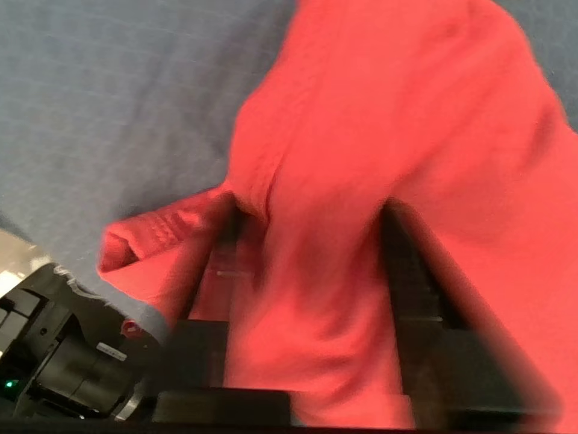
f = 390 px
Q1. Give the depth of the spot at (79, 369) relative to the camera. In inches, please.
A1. 21.7 inches.

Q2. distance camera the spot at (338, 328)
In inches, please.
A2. 5.2 inches.

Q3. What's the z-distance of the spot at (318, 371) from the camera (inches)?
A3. 5.2 inches.

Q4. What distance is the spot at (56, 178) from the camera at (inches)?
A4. 5.6 inches.

